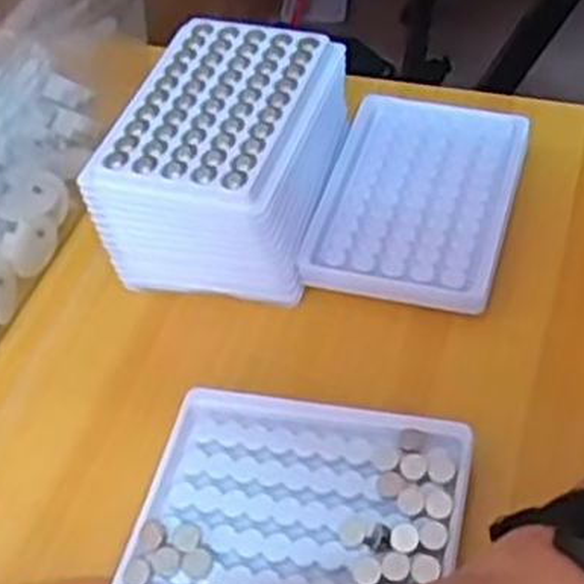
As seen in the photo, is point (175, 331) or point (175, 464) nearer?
point (175, 464)

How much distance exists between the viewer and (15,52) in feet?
1.970

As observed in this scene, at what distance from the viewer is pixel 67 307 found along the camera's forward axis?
53.3cm

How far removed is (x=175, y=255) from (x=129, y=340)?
0.175ft

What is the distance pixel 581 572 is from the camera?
284 mm

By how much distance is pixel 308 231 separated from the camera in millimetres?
492

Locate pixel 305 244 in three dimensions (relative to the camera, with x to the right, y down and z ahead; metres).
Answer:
(0.007, -0.024, 0.490)

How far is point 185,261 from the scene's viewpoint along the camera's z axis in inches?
19.57

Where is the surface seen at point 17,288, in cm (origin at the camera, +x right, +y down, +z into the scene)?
(-14.0, -0.3, 52.5)

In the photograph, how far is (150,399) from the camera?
0.496 metres

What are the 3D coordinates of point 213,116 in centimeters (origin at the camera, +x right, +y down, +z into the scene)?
(-3.9, -8.8, 48.7)

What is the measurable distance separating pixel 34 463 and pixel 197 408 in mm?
89

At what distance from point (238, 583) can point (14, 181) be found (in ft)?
0.880

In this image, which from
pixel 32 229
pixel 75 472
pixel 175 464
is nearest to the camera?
pixel 175 464

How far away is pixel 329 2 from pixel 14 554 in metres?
1.112

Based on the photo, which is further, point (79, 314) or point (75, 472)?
point (79, 314)

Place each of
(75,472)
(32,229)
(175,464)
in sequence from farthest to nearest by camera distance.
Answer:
(32,229)
(75,472)
(175,464)

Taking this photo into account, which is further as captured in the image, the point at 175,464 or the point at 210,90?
the point at 210,90

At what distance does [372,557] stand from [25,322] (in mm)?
233

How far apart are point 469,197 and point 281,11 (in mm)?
954

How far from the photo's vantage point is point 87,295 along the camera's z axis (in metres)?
0.534

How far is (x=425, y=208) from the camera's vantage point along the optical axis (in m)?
0.508

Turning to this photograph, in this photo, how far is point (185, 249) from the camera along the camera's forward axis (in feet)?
1.611
